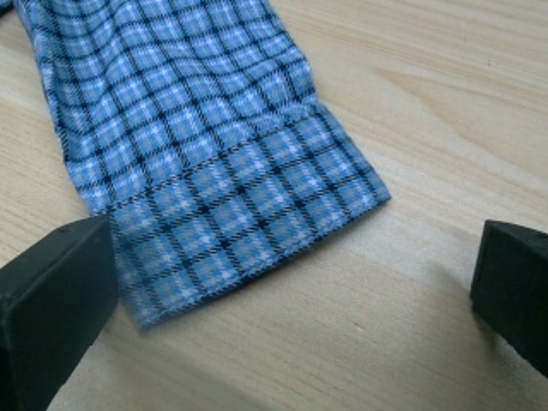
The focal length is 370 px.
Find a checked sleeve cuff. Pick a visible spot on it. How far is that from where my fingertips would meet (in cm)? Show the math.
Where the fingertips would meet: at (287, 233), depth ≈ 11.2 cm
Checked sleeve cuff: at (256, 223), depth ≈ 10.1 cm
Forward = object depth − fingertip depth = 10.1 − 11.2 = -1.1 cm
Right of the fingertips ≈ -0.9 cm
Down from the fingertips ≈ -0.4 cm
Distance = √(forward² + right² + down²) = √((-1.1)² + (-0.9)² + (-0.4)²) = 1.5 cm
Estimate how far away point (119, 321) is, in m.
0.095
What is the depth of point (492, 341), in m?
0.093
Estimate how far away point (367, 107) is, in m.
0.129
